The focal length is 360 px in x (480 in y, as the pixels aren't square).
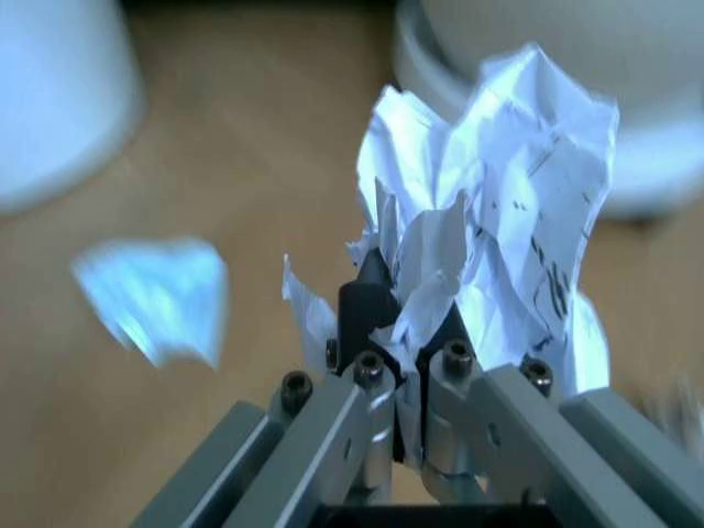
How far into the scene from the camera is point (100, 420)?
1.035 ft

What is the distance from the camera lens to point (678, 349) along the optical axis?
1.166ft

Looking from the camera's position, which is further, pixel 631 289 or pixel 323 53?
pixel 323 53

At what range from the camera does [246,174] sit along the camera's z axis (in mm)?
487

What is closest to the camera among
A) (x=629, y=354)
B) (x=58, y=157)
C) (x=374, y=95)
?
(x=629, y=354)

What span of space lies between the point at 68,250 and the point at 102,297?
14.3cm

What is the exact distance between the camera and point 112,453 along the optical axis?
0.30 metres

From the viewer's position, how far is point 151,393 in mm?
329

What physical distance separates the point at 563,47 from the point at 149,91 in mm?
601

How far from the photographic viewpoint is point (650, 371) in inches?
13.52

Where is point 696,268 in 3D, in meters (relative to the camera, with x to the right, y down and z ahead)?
(0.407, 0.002, 0.408)

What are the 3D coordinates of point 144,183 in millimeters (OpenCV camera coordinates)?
(-276, -85, 477)

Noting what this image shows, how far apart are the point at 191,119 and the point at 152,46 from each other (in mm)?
222

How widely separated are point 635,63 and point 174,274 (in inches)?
16.59

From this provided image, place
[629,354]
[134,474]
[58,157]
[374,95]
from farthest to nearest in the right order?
1. [374,95]
2. [58,157]
3. [629,354]
4. [134,474]

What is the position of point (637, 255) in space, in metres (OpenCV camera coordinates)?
(0.346, -0.009, 0.418)

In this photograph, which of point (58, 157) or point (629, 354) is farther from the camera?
point (58, 157)

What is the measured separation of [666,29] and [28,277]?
625 millimetres

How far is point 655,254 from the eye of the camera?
0.42 meters

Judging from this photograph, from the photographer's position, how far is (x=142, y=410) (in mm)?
321

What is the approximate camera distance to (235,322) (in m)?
0.37

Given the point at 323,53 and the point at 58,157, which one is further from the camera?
the point at 323,53

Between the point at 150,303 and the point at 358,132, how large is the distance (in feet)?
1.12
